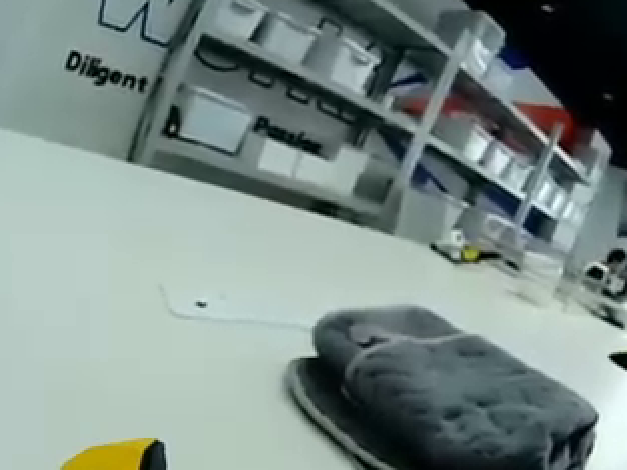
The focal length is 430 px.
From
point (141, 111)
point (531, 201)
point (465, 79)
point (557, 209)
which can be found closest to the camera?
point (141, 111)

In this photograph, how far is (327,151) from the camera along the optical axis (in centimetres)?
284.2

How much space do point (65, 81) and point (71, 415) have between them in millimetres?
2434

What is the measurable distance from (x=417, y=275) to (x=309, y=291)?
15.79 inches

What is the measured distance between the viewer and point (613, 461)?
0.285m

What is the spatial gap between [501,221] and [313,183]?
5.805ft

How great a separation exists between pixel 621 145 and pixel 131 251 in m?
6.219

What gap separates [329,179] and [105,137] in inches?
55.06

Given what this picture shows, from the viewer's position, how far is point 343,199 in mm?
2521

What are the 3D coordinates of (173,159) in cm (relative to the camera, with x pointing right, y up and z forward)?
(-86.7, 46.1, 247.3)

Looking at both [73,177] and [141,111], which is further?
[141,111]

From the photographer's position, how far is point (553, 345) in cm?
65.6

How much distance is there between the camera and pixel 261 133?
2.747 meters

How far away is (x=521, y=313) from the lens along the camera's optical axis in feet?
2.775

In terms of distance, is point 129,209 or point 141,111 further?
point 141,111

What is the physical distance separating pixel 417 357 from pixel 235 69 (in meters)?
2.561

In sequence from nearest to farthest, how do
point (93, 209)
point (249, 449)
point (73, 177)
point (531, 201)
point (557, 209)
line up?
point (249, 449) → point (93, 209) → point (73, 177) → point (531, 201) → point (557, 209)

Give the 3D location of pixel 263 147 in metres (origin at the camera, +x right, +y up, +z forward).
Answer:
(-0.272, 0.459, 2.200)

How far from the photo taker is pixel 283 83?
268.7 centimetres

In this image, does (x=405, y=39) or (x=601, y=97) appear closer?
(x=405, y=39)

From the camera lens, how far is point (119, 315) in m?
0.288

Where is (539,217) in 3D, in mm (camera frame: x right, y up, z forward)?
(2715, 249, 4625)

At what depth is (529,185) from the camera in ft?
11.181
